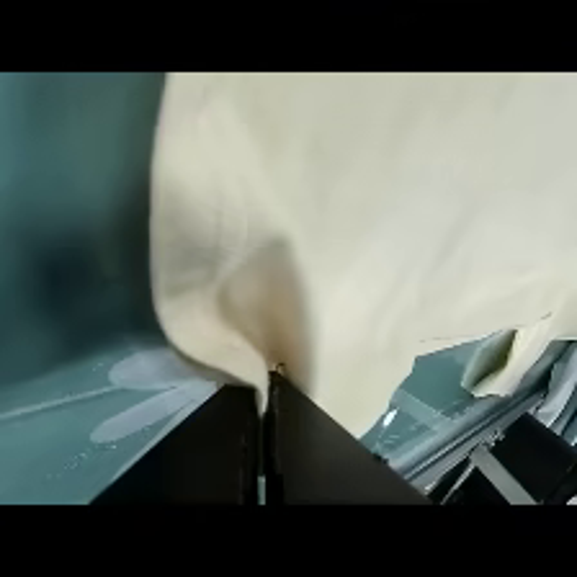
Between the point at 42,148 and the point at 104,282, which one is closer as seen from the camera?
the point at 42,148

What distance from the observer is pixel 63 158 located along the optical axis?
4.55 inches

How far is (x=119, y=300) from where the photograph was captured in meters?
0.148

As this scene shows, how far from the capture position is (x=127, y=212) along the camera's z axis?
5.26 inches

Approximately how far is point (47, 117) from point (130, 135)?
18 millimetres

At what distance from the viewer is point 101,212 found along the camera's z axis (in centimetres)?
12.9

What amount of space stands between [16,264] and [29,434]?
0.053 m

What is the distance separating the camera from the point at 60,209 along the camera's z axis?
122mm

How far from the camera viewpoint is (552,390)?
0.759 m

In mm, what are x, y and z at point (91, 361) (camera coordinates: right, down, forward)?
(-44, 16, 154)

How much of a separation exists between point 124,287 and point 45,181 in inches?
1.46

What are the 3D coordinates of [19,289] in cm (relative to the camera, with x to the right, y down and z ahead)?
(-5.1, -0.2, 12.6)

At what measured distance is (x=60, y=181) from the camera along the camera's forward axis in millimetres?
118

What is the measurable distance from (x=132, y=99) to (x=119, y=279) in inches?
1.70

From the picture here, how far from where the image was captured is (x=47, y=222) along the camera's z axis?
12.1 centimetres

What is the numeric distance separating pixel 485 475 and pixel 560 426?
24.9cm

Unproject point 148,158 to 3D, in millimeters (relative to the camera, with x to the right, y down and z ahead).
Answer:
(-25, -29, 129)

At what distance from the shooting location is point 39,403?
15.0 centimetres

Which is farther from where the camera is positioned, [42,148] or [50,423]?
[50,423]
